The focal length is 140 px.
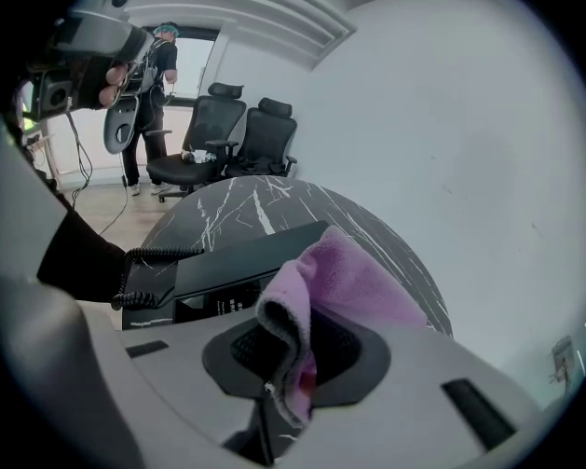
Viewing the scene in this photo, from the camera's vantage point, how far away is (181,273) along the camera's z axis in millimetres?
133

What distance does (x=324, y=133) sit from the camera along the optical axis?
938 mm

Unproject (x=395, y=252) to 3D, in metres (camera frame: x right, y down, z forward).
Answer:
(0.350, 0.061, 0.414)

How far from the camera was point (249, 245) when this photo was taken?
0.153 m

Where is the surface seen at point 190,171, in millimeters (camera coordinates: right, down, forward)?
(-705, -432, 799)

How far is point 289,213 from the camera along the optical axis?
1.150 ft

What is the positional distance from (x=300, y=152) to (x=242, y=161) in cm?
54.5

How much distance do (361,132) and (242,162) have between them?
37.54 inches

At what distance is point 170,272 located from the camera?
0.149 metres

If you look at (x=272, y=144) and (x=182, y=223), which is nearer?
(x=182, y=223)

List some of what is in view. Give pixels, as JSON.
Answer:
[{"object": "curly cord", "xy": [150, 258]}, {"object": "purple cloth", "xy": [355, 277]}]

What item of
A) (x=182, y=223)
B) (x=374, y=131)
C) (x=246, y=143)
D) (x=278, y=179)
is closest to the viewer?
(x=182, y=223)

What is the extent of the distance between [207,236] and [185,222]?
53 millimetres

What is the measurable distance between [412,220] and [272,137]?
1.355m

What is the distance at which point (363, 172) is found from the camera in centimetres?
70.0

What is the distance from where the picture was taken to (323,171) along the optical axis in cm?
97.9

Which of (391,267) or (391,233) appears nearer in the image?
(391,267)

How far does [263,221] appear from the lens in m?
0.292
